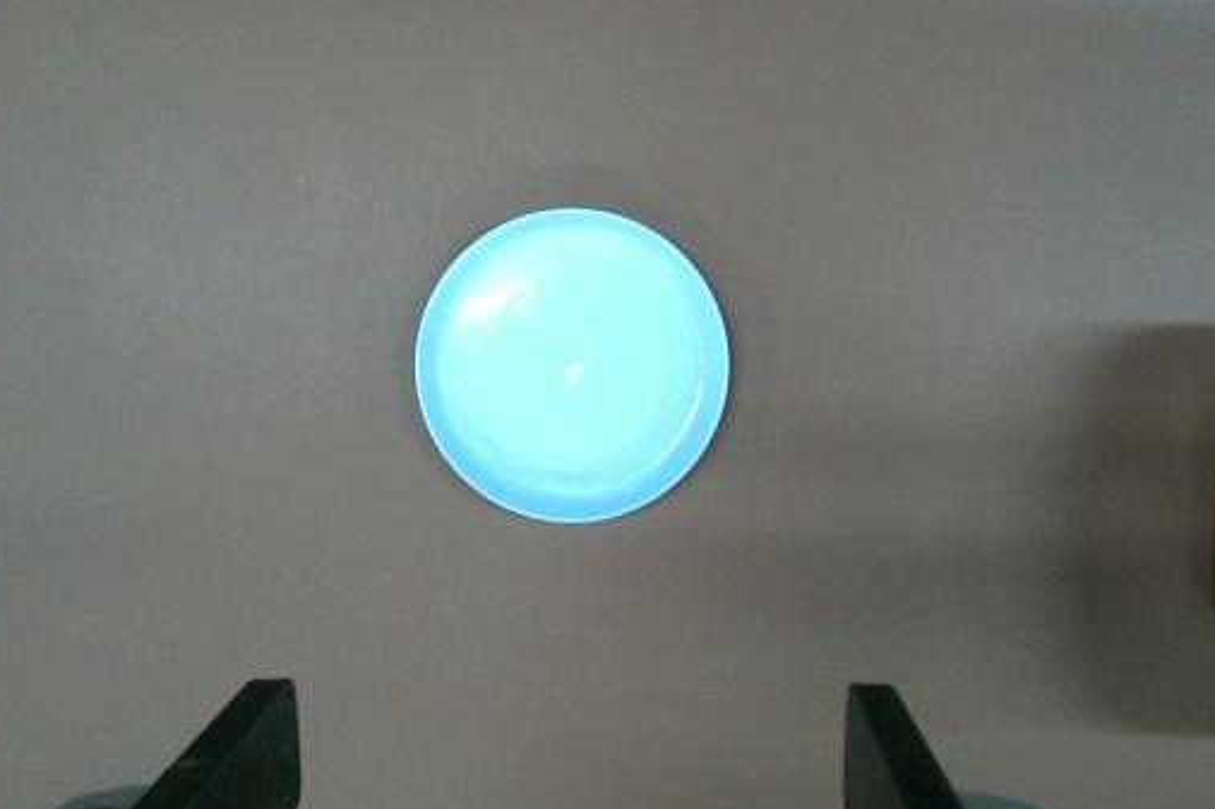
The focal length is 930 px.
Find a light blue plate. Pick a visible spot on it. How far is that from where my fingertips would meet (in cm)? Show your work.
Where the fingertips would meet: pixel (571, 736), depth ~ 16.4 cm
Light blue plate: pixel (570, 363), depth ~ 56.4 cm
Ahead = object depth - fingertip depth = 56.4 - 16.4 = 40.0 cm
Right of the fingertips ~ -2.6 cm
Down from the fingertips ~ -7.5 cm
Total distance = sqrt(ahead**2 + right**2 + down**2) = sqrt(40.0**2 + (-2.6)**2 + (-7.5)**2) = 40.8 cm
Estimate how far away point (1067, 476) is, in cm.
57.5
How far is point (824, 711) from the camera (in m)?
0.578
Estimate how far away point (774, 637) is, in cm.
57.6
